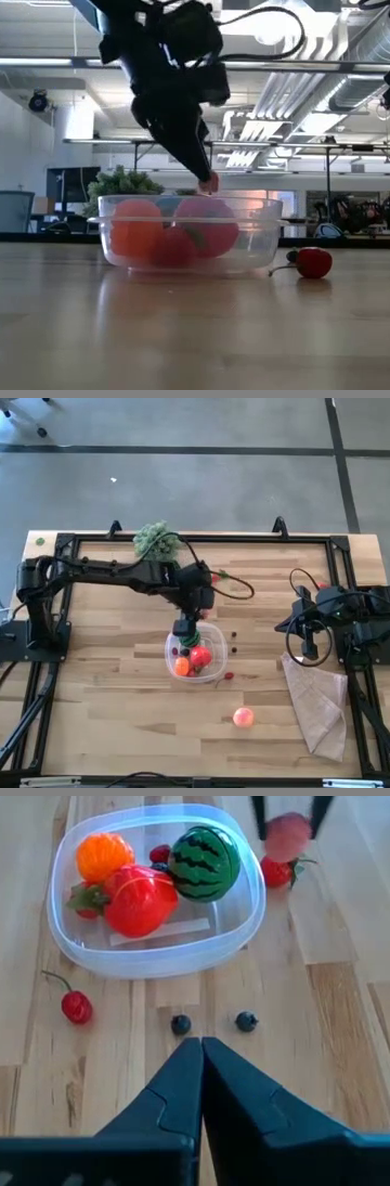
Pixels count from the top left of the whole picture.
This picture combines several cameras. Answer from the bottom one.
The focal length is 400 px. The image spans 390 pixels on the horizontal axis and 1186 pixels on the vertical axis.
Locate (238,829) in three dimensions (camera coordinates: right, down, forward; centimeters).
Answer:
(4.4, -16.7, 41.5)

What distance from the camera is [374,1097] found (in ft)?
0.946

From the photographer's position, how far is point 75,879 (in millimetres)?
377

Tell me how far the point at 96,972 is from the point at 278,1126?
0.281m

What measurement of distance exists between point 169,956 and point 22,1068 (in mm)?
139

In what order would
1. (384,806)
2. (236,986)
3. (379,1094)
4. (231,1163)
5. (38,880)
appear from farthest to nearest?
(384,806), (38,880), (236,986), (379,1094), (231,1163)

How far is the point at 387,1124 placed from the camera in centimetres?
28.1

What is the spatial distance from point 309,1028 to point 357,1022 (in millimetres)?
38

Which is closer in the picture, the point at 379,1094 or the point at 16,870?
the point at 379,1094

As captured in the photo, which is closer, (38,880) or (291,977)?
(291,977)

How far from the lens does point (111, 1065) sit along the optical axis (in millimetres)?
291

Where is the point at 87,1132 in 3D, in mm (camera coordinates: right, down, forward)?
(-74, 97, 268)

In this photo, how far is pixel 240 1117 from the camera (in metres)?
0.069

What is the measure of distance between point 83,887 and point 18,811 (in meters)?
0.196

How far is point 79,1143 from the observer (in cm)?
3.6

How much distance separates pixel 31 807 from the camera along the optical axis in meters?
0.445

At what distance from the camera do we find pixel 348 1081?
29.3 cm

